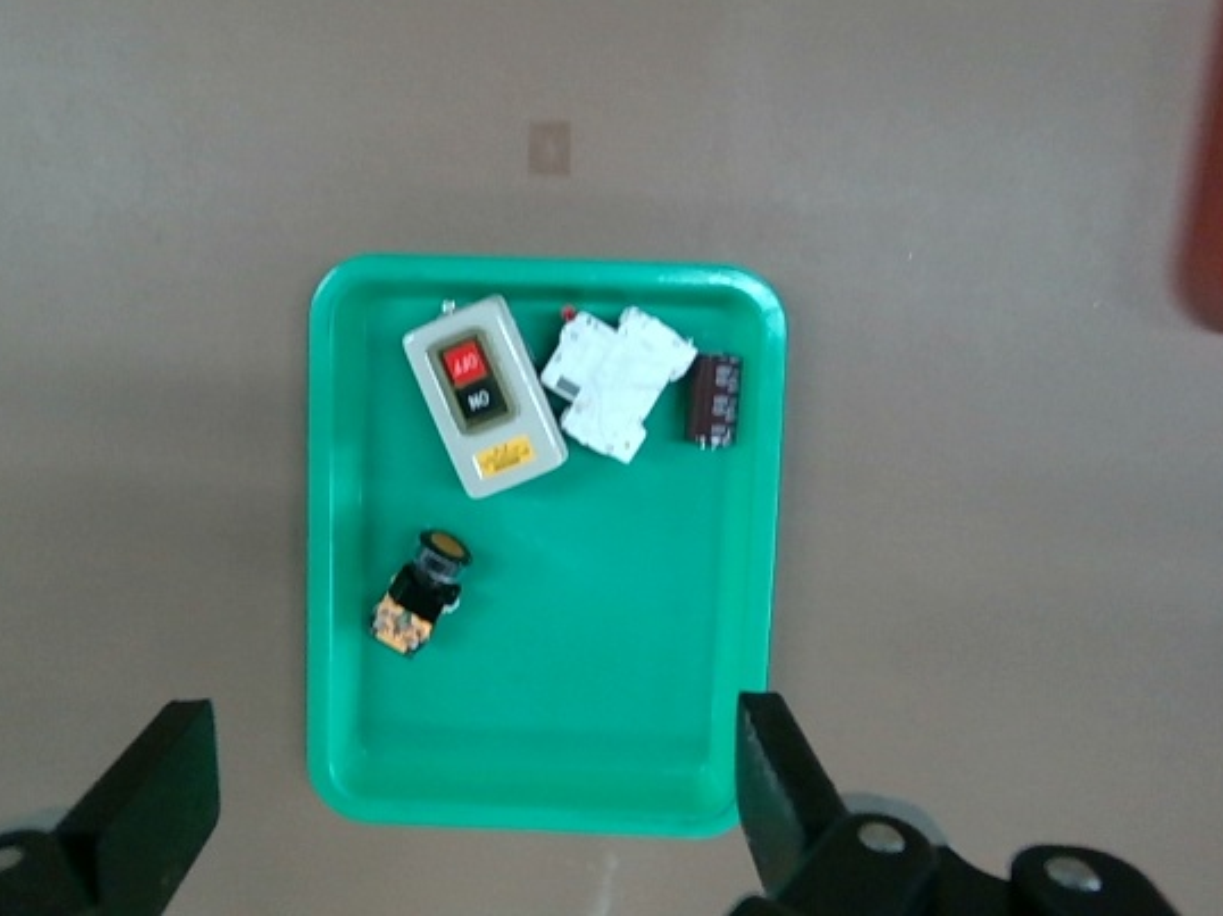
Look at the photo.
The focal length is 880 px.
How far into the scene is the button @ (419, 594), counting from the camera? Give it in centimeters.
~50.0 cm
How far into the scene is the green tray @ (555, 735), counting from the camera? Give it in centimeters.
~53.4 cm
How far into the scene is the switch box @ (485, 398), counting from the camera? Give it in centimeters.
~46.2 cm
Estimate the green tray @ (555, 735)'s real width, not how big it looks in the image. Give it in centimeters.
~26.5 cm
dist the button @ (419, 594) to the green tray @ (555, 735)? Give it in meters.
~0.127 m
